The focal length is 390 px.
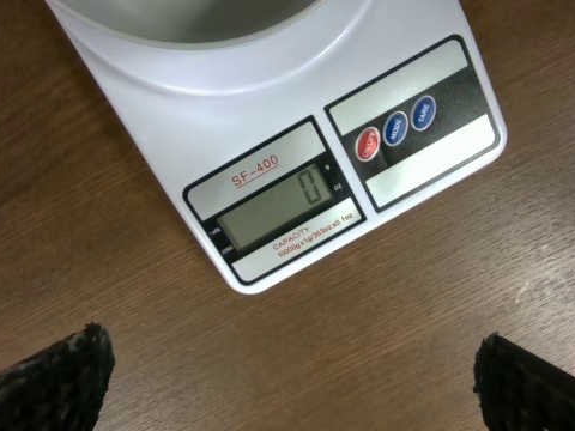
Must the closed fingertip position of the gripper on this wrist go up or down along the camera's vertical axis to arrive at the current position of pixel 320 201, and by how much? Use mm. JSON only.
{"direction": "up", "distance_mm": 40}

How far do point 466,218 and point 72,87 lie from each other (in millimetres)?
209

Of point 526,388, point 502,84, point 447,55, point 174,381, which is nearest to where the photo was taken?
point 526,388

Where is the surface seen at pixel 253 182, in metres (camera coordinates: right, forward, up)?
(-0.015, 0.177, 0.015)

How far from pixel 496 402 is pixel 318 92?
0.131m

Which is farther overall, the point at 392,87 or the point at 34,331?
the point at 34,331

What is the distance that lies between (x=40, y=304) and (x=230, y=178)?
125mm

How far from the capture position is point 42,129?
0.632 ft

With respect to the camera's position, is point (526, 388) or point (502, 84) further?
point (502, 84)

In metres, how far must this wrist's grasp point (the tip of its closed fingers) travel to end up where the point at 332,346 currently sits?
0.125

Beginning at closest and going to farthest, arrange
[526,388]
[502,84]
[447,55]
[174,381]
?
1. [526,388]
2. [447,55]
3. [502,84]
4. [174,381]

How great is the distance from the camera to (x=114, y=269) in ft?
0.667

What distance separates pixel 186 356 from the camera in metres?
0.211

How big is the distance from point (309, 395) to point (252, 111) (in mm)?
156

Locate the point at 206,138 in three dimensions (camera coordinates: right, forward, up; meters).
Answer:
(-0.035, 0.170, 0.033)

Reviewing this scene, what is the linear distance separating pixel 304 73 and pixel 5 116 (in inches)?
5.78

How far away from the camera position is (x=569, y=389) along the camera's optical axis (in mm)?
67

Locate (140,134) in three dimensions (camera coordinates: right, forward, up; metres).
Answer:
(-0.062, 0.168, 0.034)

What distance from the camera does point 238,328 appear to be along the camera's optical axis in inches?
8.25

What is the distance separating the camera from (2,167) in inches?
7.67

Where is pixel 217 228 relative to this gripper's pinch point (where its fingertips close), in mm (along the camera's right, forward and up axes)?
(-35, 86, 28)

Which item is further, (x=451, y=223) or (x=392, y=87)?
(x=451, y=223)

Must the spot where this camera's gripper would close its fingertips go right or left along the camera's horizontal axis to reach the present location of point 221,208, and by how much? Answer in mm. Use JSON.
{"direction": "left", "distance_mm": 33}

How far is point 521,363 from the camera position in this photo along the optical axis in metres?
0.080

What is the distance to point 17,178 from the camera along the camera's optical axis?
196 mm

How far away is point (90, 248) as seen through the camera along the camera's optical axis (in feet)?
0.661

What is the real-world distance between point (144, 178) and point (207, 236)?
0.047 meters
